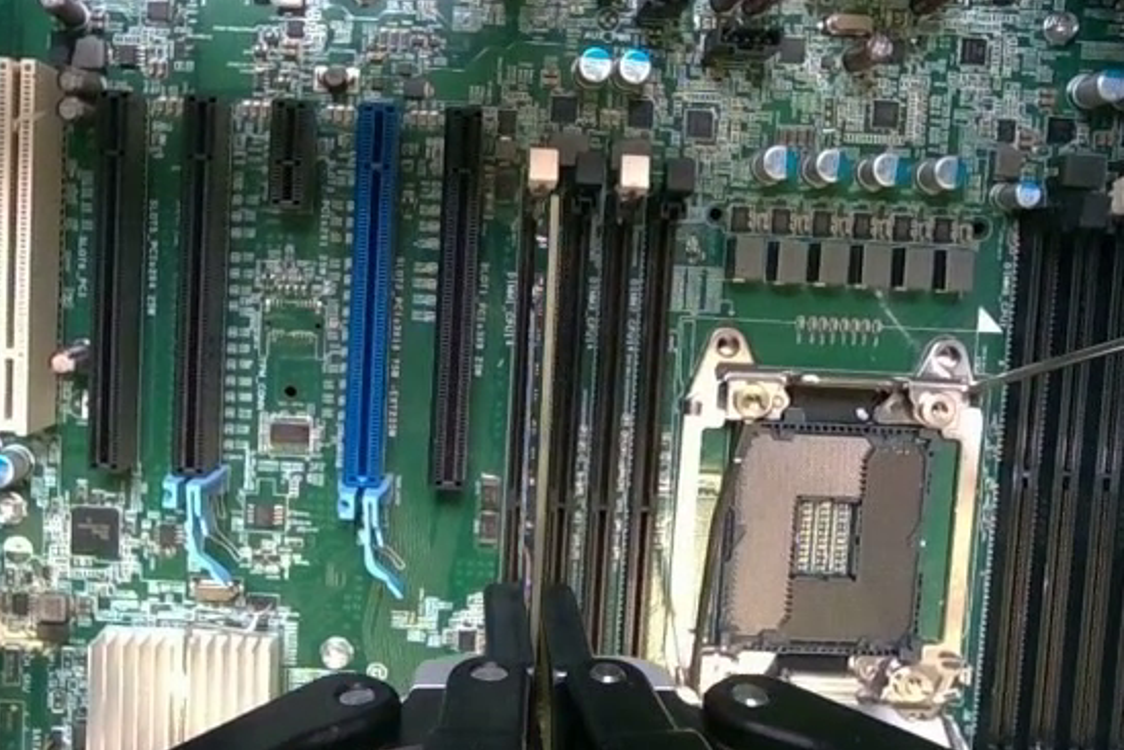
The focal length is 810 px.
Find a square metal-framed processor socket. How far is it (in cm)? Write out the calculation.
Position in the image: (828, 537)
Endpoints: (673, 508), (978, 527)
Apparent span = sqrt((978 - 673)^2 + (527 - 508)^2) = 306 px
Real span ≈ 7.9 cm
Distance from the camera = focal length * real span / apparent span = 810 * 7.9 / 306 = 20.9 cm
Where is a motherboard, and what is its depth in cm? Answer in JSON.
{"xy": [490, 15], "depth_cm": 19.6}
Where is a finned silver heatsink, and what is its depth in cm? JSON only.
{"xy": [183, 701], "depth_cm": 19.7}
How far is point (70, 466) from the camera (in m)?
0.199
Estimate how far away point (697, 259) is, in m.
0.199
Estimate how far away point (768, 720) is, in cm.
8.9
